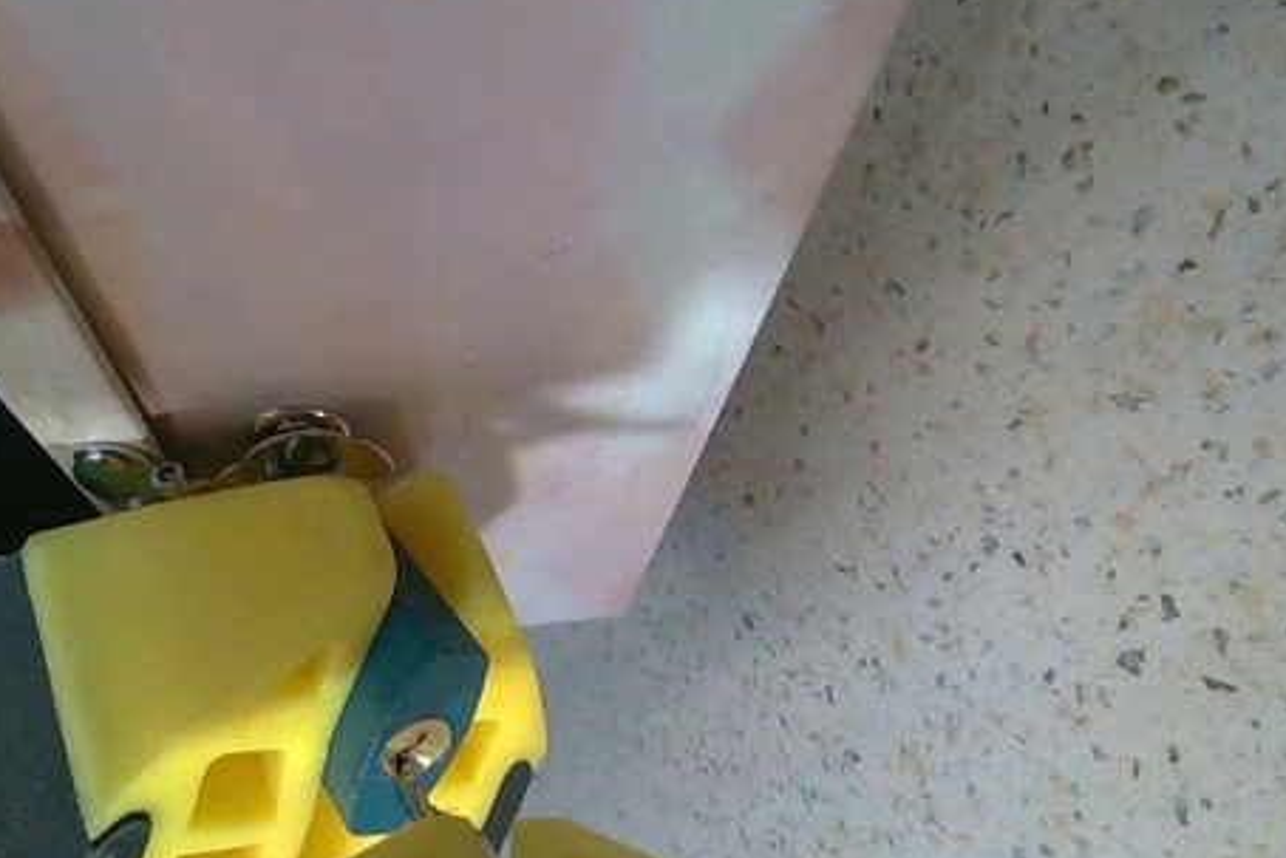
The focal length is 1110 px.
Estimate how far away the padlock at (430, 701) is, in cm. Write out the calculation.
Physical size ≈ 1.3 cm
Edge pixels: (355, 679), (474, 715)
Apparent size = √((474 - 355)² + (715 - 679)²) = 124 px
Distance from the camera = focal length · physical size / apparent size = 1110 · 1.3 / 124 = 11.6 cm
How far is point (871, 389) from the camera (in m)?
0.183
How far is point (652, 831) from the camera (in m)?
0.300
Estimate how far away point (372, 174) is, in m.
0.089
